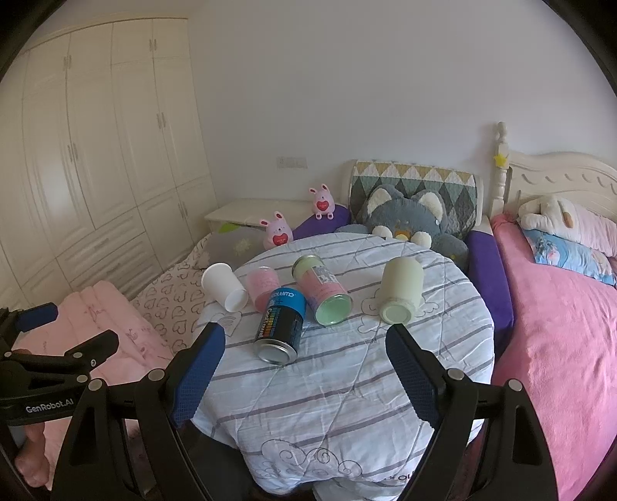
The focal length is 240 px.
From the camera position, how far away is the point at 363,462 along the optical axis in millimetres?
195

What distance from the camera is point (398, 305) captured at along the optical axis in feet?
1.105

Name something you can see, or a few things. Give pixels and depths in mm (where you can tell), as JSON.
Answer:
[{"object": "pale green cup", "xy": [399, 295], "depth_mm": 340}, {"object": "pink cup", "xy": [262, 287], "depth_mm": 410}, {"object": "pink bed", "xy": [558, 347]}, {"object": "white paper cup", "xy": [225, 287], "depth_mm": 420}, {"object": "round table", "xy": [347, 385], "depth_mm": 287}, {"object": "wardrobe", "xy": [96, 153]}]

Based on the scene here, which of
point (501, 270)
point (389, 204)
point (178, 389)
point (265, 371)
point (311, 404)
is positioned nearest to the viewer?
point (178, 389)

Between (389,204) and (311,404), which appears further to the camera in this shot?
(389,204)

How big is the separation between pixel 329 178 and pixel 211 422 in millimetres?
1436

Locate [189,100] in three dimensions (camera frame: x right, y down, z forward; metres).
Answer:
(-1.021, -1.460, 1.559)

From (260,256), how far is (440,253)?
71.7cm

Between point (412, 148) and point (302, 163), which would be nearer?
point (412, 148)

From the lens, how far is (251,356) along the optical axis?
0.346m

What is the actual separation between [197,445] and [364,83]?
1617 millimetres

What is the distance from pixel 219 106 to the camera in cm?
155.6

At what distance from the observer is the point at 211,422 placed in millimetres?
353

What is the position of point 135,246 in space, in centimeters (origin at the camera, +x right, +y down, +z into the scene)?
(-133.8, -14.6, 154.4)

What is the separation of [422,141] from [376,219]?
537 mm

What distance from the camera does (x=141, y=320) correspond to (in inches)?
31.99

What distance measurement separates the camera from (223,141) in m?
1.729

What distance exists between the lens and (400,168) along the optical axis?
1.085m
